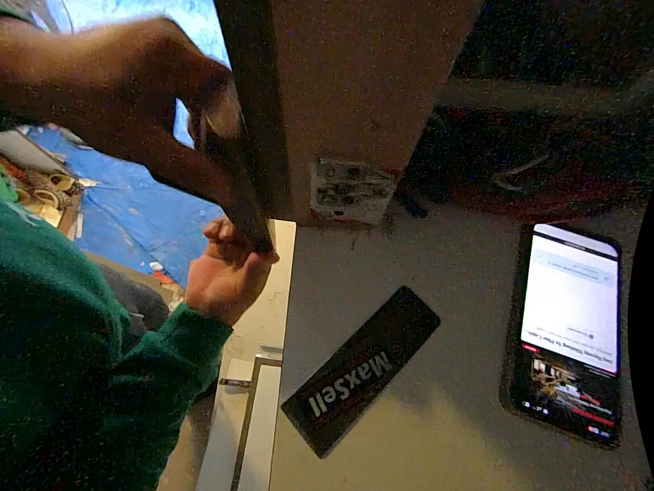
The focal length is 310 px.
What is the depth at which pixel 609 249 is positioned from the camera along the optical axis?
0.265m

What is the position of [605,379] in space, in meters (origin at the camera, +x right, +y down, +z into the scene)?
(0.204, 0.098, 0.227)

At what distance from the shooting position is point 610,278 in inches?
10.07

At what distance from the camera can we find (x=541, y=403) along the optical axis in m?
0.219

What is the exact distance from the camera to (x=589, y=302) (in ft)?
0.816

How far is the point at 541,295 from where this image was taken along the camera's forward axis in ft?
0.819

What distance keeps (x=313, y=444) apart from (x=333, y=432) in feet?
0.051

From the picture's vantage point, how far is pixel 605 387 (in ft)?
0.737

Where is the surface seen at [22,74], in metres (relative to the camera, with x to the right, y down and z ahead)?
(-0.171, -0.096, 0.171)

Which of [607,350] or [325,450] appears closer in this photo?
[325,450]

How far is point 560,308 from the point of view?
246 mm

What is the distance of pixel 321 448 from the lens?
0.680 ft

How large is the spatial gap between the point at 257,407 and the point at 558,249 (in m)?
0.650

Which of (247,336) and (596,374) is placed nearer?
(596,374)

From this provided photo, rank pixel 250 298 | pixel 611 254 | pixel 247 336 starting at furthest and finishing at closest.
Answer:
pixel 247 336 → pixel 250 298 → pixel 611 254

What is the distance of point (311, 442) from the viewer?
21.0 cm

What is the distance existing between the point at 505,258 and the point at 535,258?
22 millimetres

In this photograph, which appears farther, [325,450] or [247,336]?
[247,336]

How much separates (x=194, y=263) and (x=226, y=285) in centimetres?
6.3

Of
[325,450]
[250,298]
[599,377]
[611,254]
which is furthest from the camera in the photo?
[250,298]

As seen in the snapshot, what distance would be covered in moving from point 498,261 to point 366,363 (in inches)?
5.74

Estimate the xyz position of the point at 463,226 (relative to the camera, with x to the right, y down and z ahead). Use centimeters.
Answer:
(12.6, -1.8, 28.6)

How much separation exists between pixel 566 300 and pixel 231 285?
0.308 m
